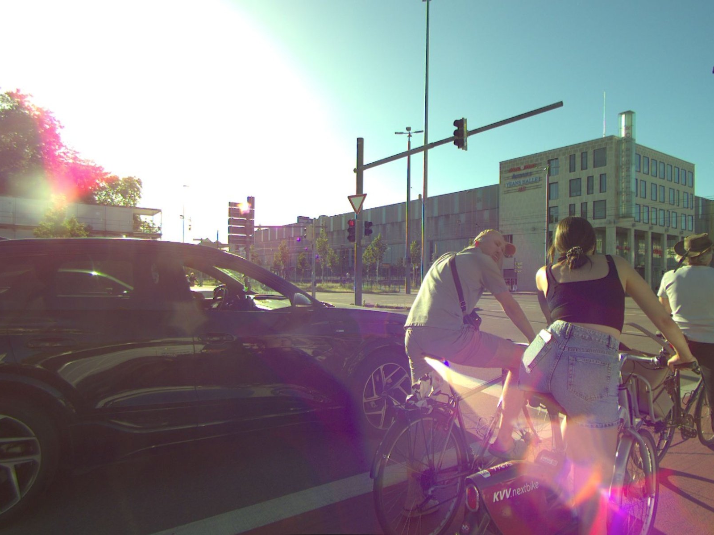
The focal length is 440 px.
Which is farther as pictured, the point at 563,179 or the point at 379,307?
the point at 563,179

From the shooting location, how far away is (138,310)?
2.87 m

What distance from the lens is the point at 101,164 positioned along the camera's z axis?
6375 centimetres

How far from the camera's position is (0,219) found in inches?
1487

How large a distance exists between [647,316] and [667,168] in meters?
86.6

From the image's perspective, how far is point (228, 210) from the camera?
1268 inches

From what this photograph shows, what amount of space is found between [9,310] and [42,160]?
180 ft

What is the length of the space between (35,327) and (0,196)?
47.9 m

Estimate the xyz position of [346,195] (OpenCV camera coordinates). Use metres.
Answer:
(-0.39, -2.61, 16.50)

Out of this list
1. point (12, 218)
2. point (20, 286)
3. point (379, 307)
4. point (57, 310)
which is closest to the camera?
point (20, 286)

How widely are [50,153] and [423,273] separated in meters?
56.2

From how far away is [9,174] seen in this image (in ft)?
144

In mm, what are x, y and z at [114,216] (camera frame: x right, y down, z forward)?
(-24678, -4936, 43574)

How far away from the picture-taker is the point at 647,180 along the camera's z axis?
224 feet

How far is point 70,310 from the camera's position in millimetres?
2751

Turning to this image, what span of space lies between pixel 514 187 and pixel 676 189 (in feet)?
86.4

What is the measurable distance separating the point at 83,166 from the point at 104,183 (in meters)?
8.57

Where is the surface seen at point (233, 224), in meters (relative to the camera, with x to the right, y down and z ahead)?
(-9.27, -3.14, 32.49)

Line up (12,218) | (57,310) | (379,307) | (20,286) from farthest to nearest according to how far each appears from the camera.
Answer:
(12,218)
(379,307)
(57,310)
(20,286)

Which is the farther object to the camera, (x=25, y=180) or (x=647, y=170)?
(x=647, y=170)

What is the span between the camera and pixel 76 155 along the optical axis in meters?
49.6

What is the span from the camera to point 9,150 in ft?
153

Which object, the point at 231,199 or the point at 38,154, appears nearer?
the point at 231,199
